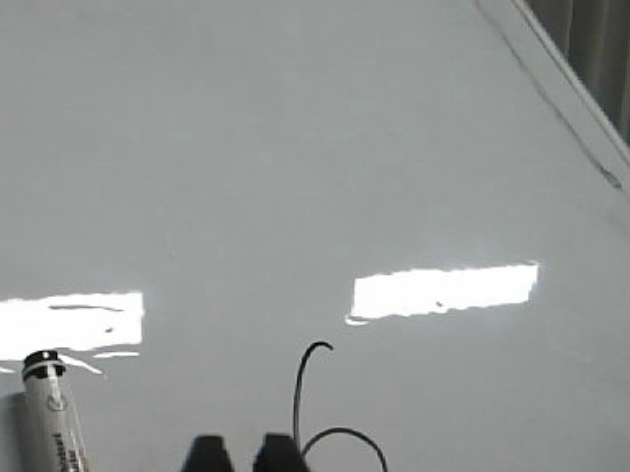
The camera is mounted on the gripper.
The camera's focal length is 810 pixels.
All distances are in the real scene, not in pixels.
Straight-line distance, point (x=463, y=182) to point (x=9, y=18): 309mm.
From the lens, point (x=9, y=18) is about 399mm away.
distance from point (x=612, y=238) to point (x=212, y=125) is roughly 347mm
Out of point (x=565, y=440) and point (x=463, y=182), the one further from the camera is point (x=463, y=182).
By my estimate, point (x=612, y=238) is 638mm from the camera.
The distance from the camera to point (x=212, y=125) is 445mm.
